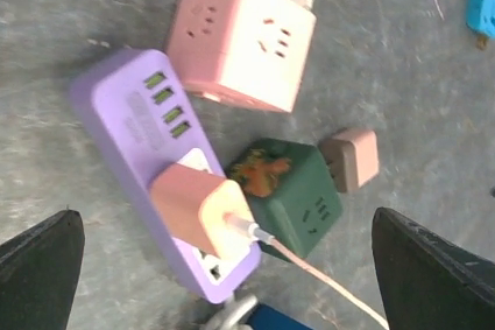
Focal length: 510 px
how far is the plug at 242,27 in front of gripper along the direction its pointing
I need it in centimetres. 13.4 centimetres
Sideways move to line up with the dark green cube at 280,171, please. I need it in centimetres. right: 3.3 centimetres
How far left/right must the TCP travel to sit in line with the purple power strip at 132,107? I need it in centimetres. left: 4.8 centimetres
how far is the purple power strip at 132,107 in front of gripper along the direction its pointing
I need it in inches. 4.0 inches
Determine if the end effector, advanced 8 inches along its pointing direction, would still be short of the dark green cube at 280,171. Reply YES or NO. NO
